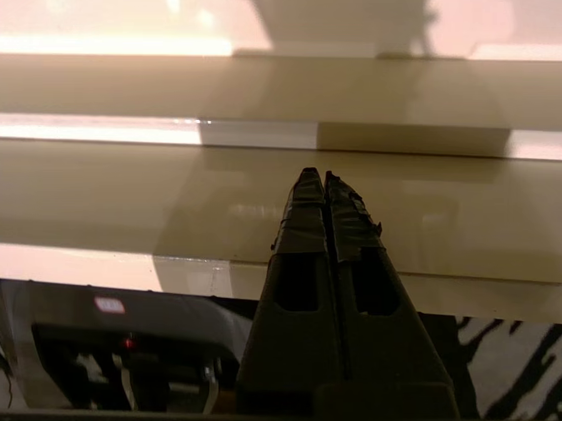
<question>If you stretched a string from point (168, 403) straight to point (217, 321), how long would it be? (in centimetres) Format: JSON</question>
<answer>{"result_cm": 20.8}</answer>
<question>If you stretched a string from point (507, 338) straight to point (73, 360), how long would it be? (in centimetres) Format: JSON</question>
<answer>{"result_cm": 78.1}</answer>
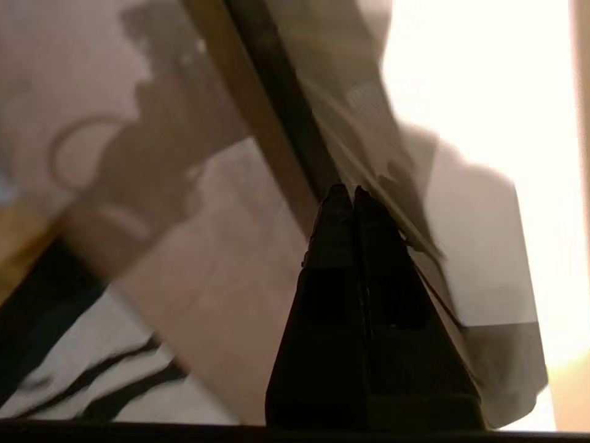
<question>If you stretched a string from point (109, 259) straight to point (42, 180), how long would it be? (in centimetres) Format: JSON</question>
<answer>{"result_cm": 12.2}</answer>
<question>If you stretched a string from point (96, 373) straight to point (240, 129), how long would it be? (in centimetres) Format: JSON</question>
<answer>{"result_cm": 42.0}</answer>
